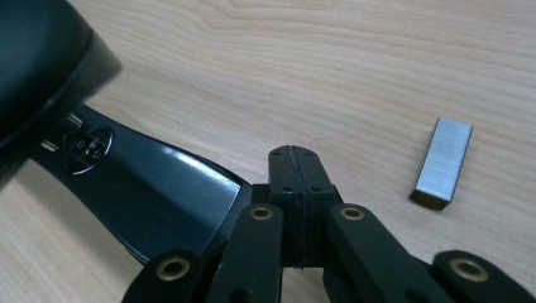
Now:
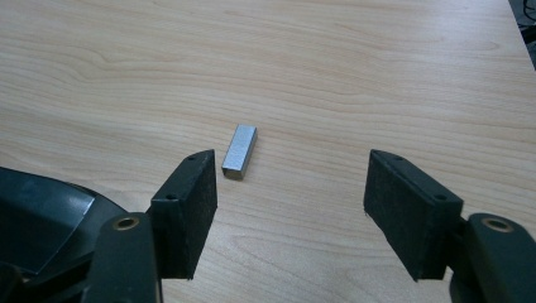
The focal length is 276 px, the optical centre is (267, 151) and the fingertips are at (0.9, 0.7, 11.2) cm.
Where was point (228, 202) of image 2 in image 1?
[419, 246]
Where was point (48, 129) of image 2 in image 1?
[170, 90]
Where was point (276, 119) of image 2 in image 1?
[496, 113]
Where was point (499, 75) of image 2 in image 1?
out of view
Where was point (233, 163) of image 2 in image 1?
[436, 185]
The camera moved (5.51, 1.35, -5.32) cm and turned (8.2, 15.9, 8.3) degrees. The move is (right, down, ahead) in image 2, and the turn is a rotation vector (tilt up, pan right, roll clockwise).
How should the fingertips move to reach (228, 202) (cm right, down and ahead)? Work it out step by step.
Same point in image 1: (419, 246)
Lens distortion: small
With the camera's turn undone = (419, 246) rotated by (-8.2, -15.9, -8.3) degrees = (349, 262)
Shift in x = 349 - 228 = 121 px
Pixels from centre = 349 - 267 = 82 px
Depth = (focal length * move right - pixels from centre * move ahead) / shift = (276 * 5.51 - 82 * (-5.32)) / 121 = (1520.76 - (-436.24)) / 121 = 1957 / 121 = 16.2 cm
Right of the camera = (x - centre x) * depth / focal length = (228 - 267) * 16.2 / 276 = -2.3 cm
Down from the camera = (y - centre y) * depth / focal length = (202 - 151) * 16.2 / 276 = 3.0 cm
Offset = (right, down, depth) - fingertips = (-2.3, 3.0, 16.2) - (0.9, 0.7, 11.2) = (-3.2, 2.3, 5.0) cm
If I closed now, would that point be between the fingertips? no
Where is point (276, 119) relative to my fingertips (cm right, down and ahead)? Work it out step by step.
Same point in image 1: (496, 113)
Lens distortion: small
With the camera's turn undone = (496, 113) rotated by (-8.2, -15.9, -8.3) degrees = (383, 134)
Shift in x = 383 - 276 = 107 px
Pixels from centre = 383 - 267 = 116 px
Depth = (focal length * move right - pixels from centre * move ahead) / shift = (276 * 5.51 - 116 * (-5.32)) / 107 = (1520.76 - (-617.12)) / 107 = 2137.88 / 107 = 20.0 cm
Right of the camera = (x - centre x) * depth / focal length = (276 - 267) * 20.0 / 276 = 0.7 cm
Down from the camera = (y - centre y) * depth / focal length = (119 - 151) * 20.0 / 276 = -2.3 cm
Offset = (right, down, depth) - fingertips = (0.7, -2.3, 20.0) - (0.9, 0.7, 11.2) = (-0.2, -3.0, 8.8) cm
If I closed now, would that point be between the fingertips? no
